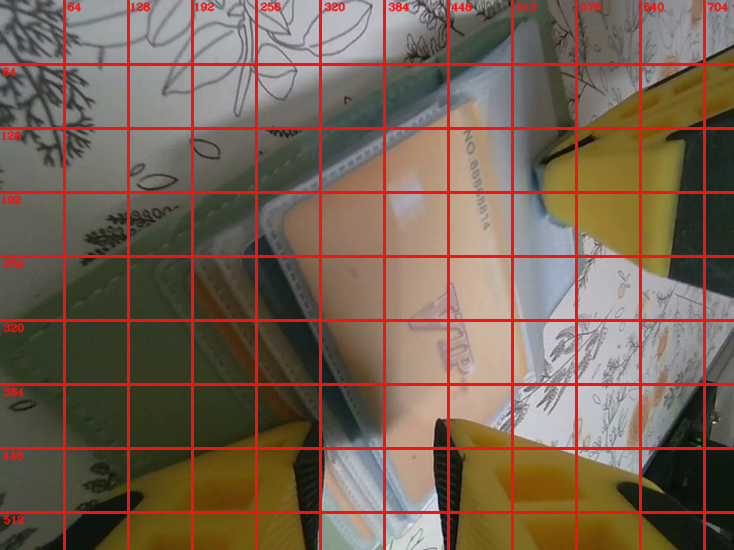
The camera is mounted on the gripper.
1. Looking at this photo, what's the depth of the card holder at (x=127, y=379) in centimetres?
7.4 centimeters
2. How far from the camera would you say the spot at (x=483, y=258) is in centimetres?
11.4 centimeters
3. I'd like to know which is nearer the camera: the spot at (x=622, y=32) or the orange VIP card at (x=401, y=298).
The orange VIP card at (x=401, y=298)
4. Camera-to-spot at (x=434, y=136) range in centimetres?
9.4 centimeters
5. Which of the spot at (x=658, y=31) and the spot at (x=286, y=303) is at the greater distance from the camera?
The spot at (x=658, y=31)
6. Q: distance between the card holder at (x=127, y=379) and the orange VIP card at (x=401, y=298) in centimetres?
5.3 centimeters
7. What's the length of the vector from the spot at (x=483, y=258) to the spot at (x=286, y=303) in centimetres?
5.7 centimeters
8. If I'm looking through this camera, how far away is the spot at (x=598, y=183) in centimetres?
11.6 centimeters
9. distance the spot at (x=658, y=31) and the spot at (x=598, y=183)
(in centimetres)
14.9 centimeters
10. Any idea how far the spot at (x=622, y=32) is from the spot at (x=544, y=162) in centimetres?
9.5 centimeters
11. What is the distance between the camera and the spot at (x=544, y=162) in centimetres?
13.4 centimeters
